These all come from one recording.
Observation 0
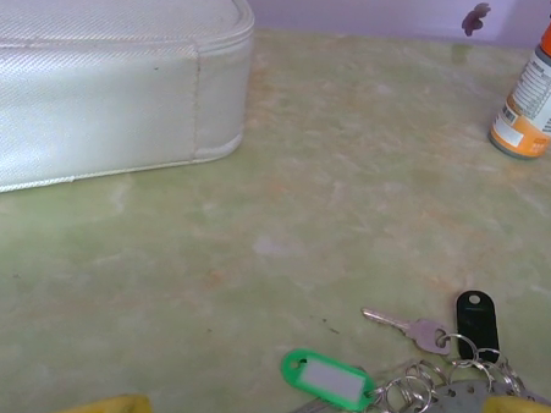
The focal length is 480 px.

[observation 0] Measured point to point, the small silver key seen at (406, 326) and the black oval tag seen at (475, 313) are 46 mm apart.
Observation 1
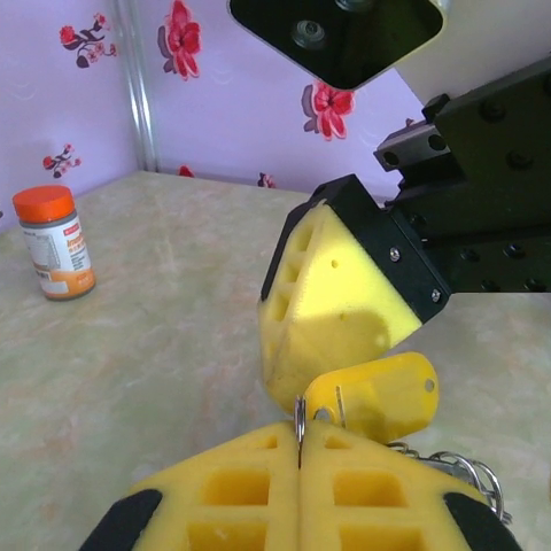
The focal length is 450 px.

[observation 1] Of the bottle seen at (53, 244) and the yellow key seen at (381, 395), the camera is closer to the yellow key.
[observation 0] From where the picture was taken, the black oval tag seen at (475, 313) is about 288 mm away.
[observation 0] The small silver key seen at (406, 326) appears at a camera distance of 276 mm.
